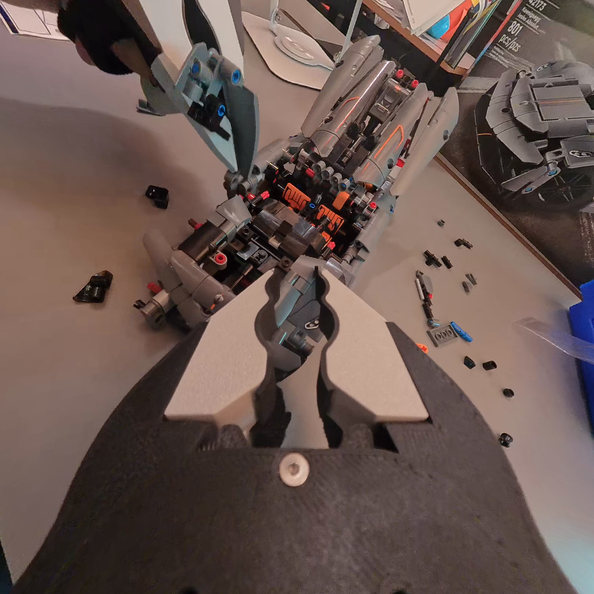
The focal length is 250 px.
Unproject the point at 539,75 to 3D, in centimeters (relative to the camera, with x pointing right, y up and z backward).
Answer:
(33.1, 30.2, -34.1)

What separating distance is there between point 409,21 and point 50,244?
446mm

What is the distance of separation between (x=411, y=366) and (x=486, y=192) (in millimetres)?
500

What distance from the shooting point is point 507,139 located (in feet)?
1.267

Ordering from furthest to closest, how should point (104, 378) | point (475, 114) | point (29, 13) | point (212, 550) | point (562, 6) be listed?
point (475, 114) > point (562, 6) > point (29, 13) > point (104, 378) > point (212, 550)

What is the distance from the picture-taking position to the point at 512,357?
0.250m

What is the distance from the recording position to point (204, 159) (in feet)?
0.776

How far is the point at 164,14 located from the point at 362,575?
21.1cm

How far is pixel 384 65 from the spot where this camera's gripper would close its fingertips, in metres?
0.203

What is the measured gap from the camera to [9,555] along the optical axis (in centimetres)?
9.4

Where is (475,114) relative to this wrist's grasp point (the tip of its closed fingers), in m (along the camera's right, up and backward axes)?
(0.290, 0.283, -0.254)

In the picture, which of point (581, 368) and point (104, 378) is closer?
point (104, 378)

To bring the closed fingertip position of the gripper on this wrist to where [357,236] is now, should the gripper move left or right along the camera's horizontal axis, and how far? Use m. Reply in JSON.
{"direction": "right", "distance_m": 0.047}

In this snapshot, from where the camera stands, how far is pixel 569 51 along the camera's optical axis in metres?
0.315

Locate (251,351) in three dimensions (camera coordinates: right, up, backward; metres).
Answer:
(-0.015, -0.018, -0.081)

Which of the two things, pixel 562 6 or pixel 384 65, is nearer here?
pixel 384 65

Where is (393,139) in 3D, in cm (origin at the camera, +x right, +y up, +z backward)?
(7.9, 12.9, -20.3)

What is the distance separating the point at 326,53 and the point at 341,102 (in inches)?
18.07

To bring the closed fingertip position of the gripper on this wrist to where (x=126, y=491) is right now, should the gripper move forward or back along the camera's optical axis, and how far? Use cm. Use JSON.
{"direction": "back", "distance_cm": 10.3}

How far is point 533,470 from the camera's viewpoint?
192mm

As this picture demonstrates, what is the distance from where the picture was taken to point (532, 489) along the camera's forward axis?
18.4 centimetres

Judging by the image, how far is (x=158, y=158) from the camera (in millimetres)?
217

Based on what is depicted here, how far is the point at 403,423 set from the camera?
6.2 cm

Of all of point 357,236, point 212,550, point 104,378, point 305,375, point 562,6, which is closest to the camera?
point 212,550

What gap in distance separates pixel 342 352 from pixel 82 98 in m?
0.314

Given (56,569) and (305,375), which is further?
(305,375)

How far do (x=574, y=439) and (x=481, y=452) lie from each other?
0.282 meters
